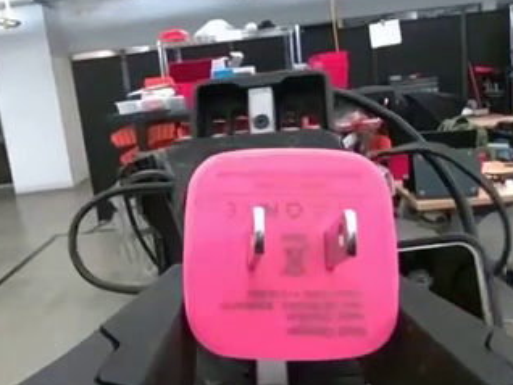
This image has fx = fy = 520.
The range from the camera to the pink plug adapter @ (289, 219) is 3.4 inches.
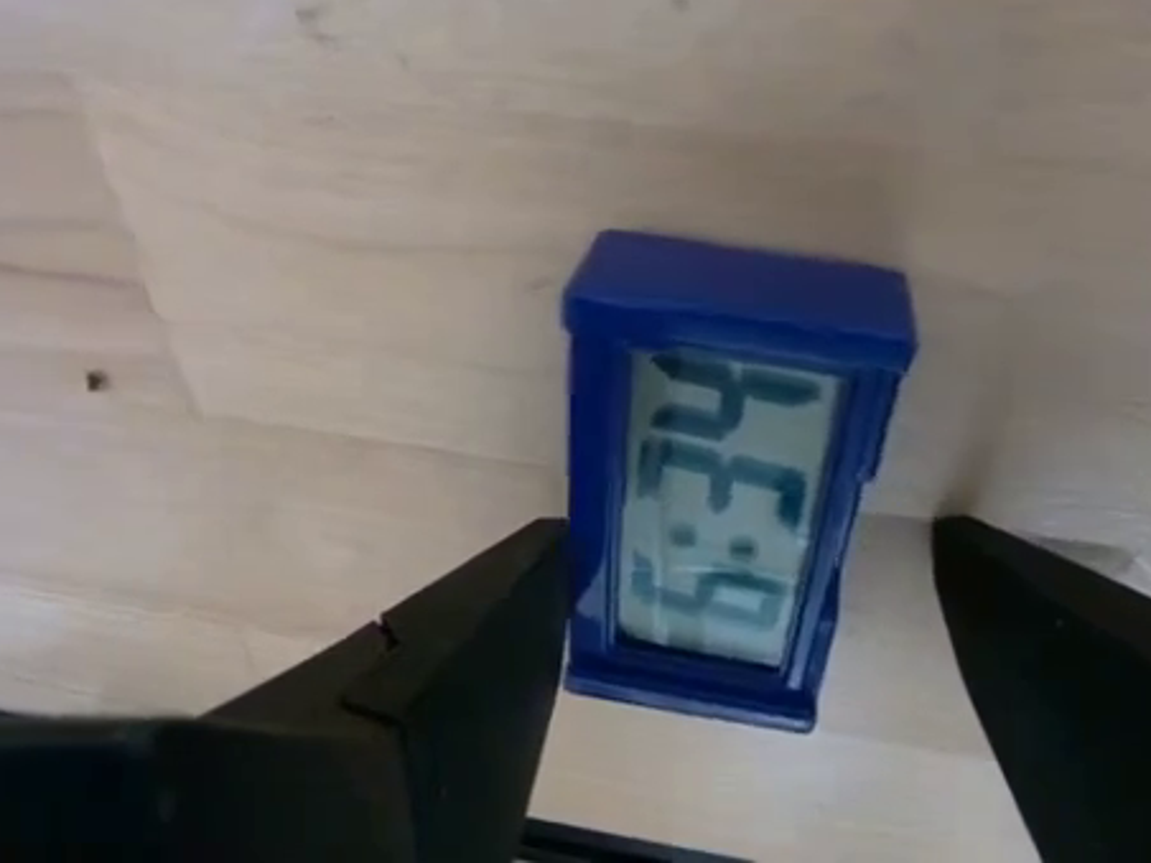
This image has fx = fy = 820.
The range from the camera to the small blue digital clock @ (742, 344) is 3.1 inches.
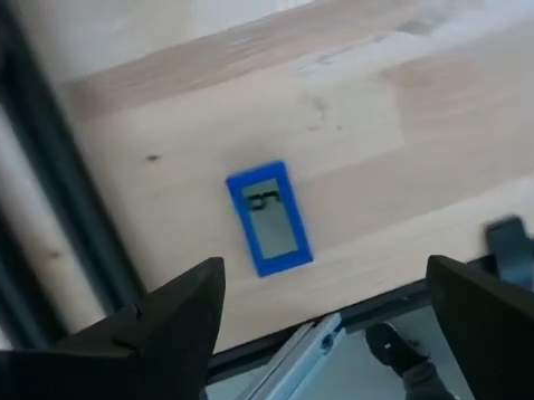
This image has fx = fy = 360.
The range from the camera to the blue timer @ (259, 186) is 8.1 inches.
